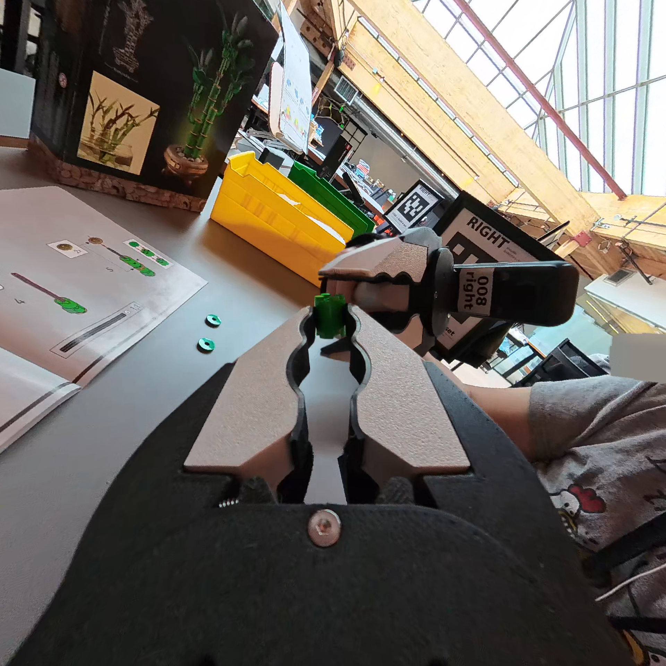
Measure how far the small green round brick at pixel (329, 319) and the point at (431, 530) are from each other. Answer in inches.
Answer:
Close to 3.9 inches.
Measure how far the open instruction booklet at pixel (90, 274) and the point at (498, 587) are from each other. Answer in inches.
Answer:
Close to 12.9 inches.
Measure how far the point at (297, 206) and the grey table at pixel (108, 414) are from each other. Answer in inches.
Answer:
Close to 22.9 inches.
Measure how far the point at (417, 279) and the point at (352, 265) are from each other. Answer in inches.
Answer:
Close to 2.8 inches.
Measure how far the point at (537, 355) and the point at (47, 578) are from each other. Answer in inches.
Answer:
Close to 215.4 inches.
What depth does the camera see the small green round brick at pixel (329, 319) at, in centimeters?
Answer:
It's 13.8 centimeters away.
